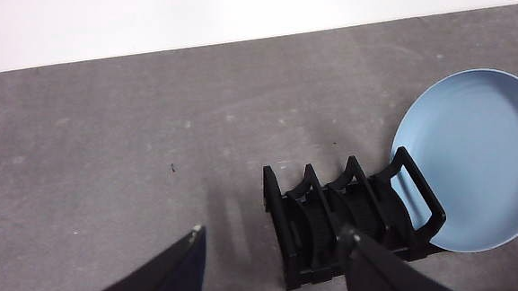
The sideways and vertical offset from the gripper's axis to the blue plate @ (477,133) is 234 mm to the right and 68 mm down.
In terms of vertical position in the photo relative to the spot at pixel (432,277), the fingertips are further up.
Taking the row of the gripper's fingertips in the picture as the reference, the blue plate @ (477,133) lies above it.
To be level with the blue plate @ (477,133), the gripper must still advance 336 mm.
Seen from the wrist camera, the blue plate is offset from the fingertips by 234 mm to the right.
